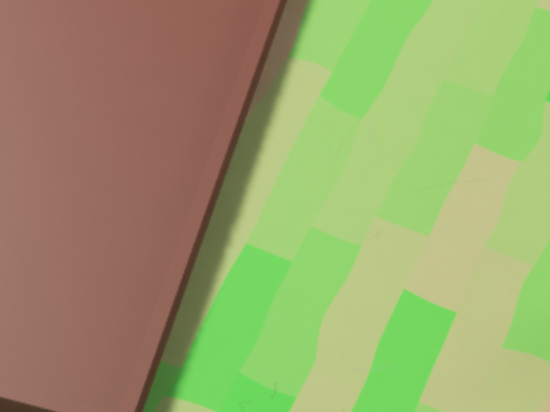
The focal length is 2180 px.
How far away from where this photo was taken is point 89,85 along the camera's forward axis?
80.9 cm

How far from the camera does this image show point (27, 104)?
0.805 m

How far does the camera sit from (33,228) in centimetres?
77.9

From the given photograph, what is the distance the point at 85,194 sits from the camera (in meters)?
0.786

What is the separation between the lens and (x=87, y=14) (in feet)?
2.706

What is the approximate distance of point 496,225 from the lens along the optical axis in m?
0.783

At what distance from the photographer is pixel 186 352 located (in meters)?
0.758

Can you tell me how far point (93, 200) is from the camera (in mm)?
785

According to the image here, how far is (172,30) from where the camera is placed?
2.695 ft
